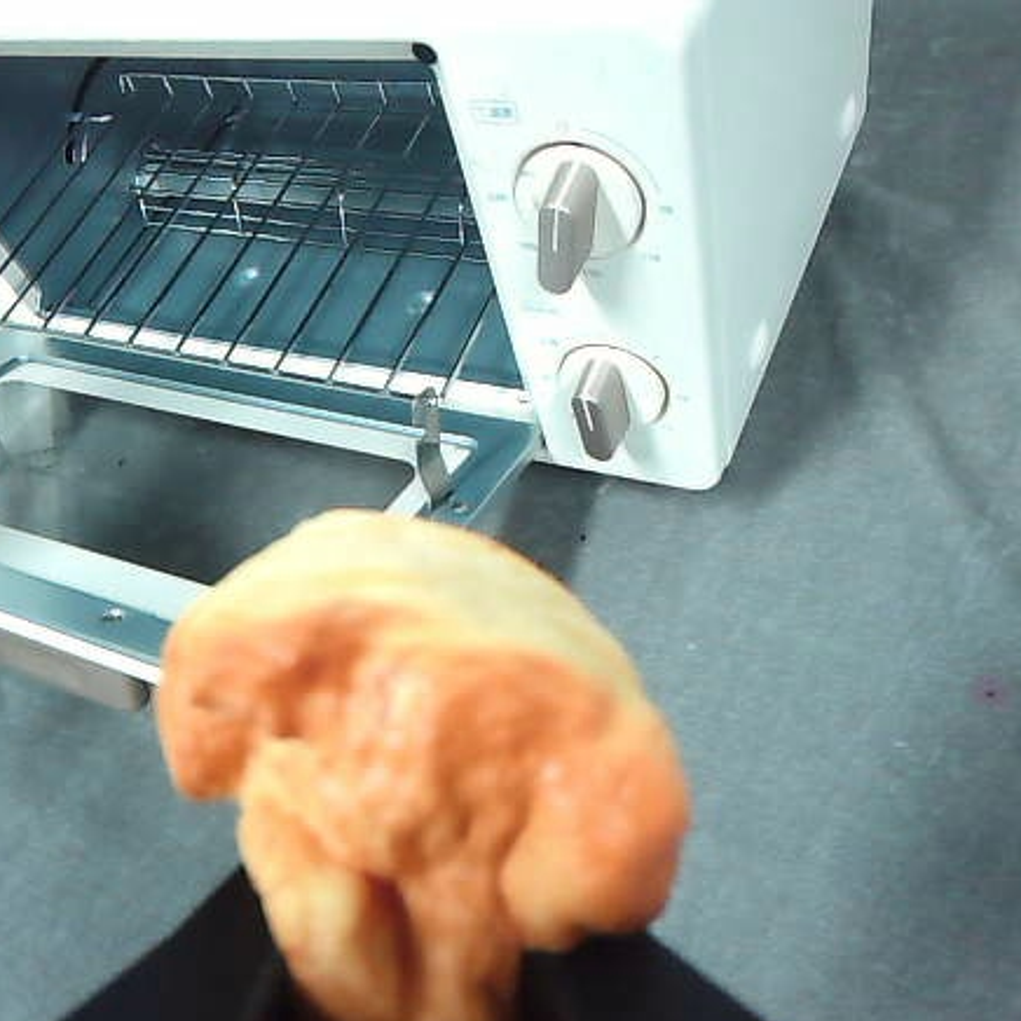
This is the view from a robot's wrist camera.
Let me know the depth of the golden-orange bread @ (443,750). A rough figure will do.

8 cm

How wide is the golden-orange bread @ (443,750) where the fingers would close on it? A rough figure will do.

4 cm

